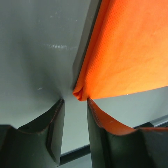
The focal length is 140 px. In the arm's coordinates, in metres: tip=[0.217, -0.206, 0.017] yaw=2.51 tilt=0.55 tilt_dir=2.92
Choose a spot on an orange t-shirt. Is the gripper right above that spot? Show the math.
Orange t-shirt: at (81, 93)
Spot straight below the gripper: (72, 97)
Offset right in the image ≈ 0.007 m
Offset up in the image ≈ 0.009 m
Image right, in the arm's axes = (cos(yaw), sin(yaw)) = (cos(2.51), sin(2.51)) = (-0.807, 0.590)
Image up, in the arm's axes = (-sin(yaw), cos(yaw)) = (-0.590, -0.807)
Move = offset right × image right + offset up × image up = 0.007 × (-0.807, 0.590) + 0.009 × (-0.590, -0.807) = (-0.011, -0.003) m
New position = tip + move = (0.217, -0.206) + (-0.011, -0.003) = (0.206, -0.209) m
Length of the move = √((-0.011)² + (-0.003)²) = 0.011 m
Lined up (within 0.02 m)? 0.011 < 0.02, so yes
